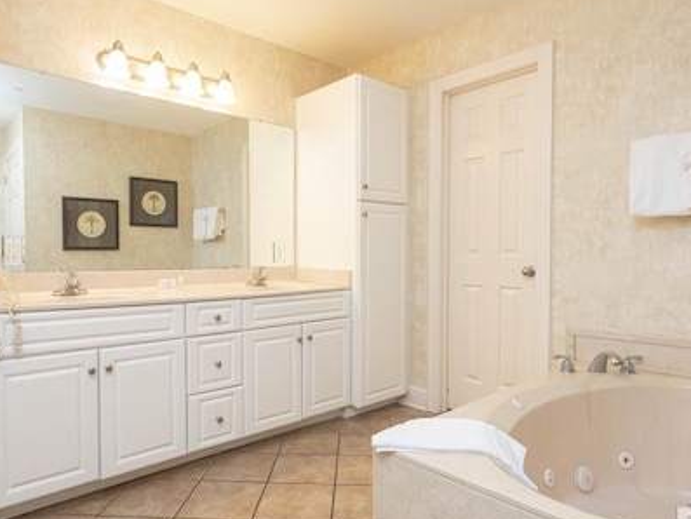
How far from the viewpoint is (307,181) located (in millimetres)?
3069

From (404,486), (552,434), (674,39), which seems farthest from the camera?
(674,39)

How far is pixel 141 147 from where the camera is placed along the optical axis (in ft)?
8.10

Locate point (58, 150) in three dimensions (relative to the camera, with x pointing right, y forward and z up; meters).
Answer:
(-1.38, 2.19, 0.52)

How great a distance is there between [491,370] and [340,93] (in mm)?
1887

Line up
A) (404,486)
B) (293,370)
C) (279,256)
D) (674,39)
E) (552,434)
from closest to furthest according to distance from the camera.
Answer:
(404,486)
(552,434)
(674,39)
(293,370)
(279,256)

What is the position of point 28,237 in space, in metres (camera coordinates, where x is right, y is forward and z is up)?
(-1.45, 2.07, 0.10)

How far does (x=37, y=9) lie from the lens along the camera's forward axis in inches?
83.6

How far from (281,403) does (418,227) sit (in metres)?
1.39

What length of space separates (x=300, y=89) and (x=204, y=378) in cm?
204

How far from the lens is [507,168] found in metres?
2.67

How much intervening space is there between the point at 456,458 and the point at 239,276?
196cm

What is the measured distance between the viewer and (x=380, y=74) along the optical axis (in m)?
3.26

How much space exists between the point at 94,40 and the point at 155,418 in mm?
1854

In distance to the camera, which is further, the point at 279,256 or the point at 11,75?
the point at 279,256

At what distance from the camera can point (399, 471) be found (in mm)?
1231

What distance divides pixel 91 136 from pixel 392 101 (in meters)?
1.73

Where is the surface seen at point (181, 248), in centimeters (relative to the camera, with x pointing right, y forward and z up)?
(-93, 261, 6)

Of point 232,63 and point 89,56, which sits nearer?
point 89,56

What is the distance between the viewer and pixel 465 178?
2.86 meters

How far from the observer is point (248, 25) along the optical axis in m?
2.77

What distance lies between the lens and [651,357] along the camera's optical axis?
2.03 meters

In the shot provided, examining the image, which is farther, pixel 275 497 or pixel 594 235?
pixel 594 235
